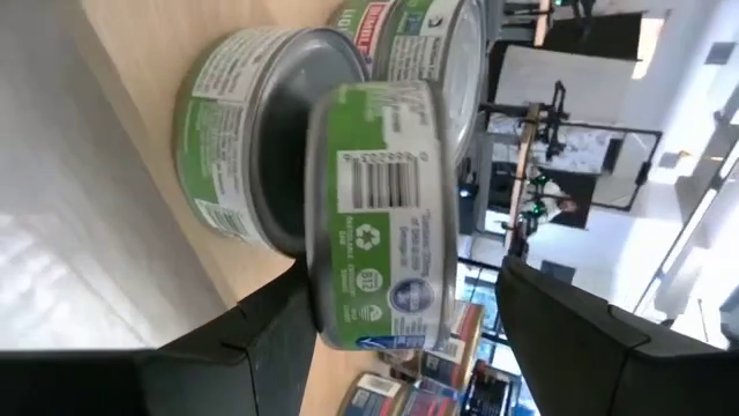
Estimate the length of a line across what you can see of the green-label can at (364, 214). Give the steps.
True size ≈ 3.4 cm
Edge pixels: (306, 214), (455, 214)
Size in pixels = 455 - 306 = 149 px
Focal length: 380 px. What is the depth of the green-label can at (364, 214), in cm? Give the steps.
Depth = focal length · true size / size in pixels = 380 · 3.4 / 149 = 8.7 cm
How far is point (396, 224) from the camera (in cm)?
8.3
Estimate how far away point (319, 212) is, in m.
0.085
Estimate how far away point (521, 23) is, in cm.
271.7
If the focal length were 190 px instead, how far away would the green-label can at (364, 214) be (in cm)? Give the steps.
Depth = focal length · true size / size in pixels = 190 · 3.4 / 149 = 4.3 cm
